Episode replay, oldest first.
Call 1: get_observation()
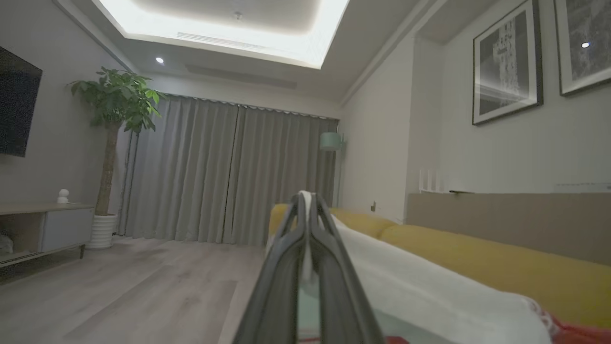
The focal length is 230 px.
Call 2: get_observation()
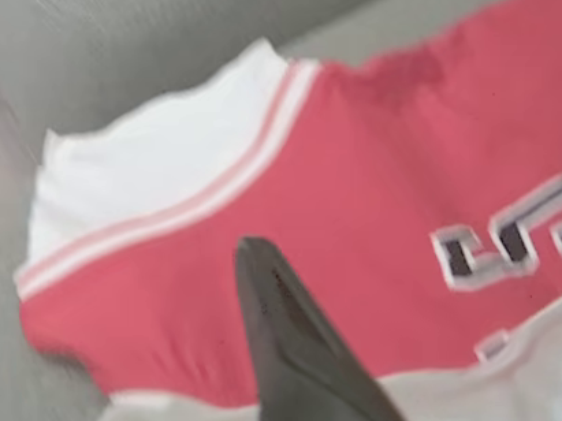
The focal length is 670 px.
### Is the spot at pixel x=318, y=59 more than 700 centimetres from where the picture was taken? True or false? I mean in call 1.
False

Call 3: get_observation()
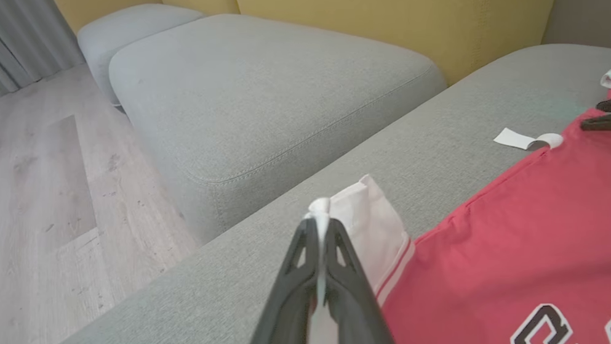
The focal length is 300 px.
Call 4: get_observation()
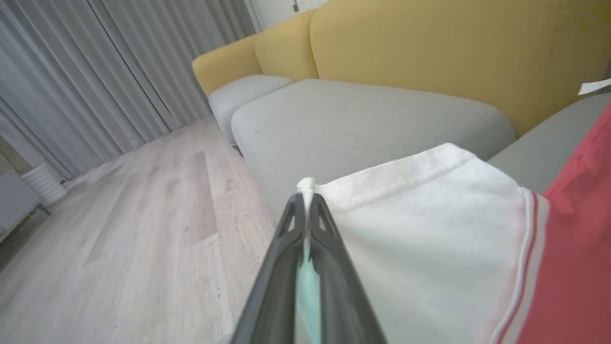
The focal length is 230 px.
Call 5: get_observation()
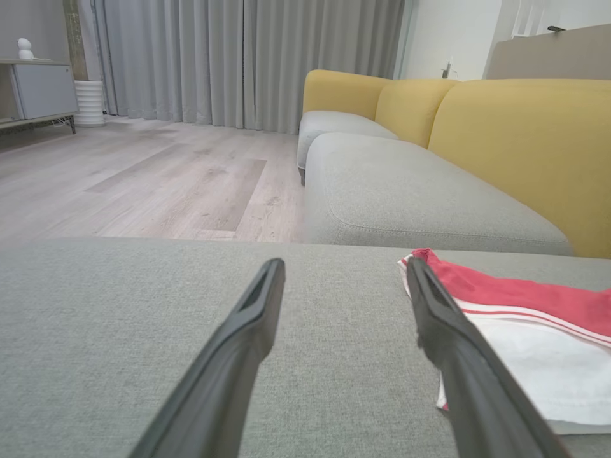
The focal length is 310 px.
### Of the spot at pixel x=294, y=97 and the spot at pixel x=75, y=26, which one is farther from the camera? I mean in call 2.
The spot at pixel x=75, y=26

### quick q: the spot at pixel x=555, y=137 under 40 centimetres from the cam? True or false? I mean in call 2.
True

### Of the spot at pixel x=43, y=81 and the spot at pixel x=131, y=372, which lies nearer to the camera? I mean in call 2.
The spot at pixel x=131, y=372

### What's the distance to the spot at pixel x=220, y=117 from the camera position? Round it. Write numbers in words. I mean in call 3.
Fifty-four centimetres

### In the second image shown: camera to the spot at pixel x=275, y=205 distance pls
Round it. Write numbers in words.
Twenty-six centimetres

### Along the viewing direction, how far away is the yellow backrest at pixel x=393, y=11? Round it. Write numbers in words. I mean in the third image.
Seventy-one centimetres

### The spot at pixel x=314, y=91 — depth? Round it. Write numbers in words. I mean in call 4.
One hundred centimetres

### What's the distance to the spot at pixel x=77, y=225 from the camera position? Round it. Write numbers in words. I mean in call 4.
One hundred fifty-seven centimetres

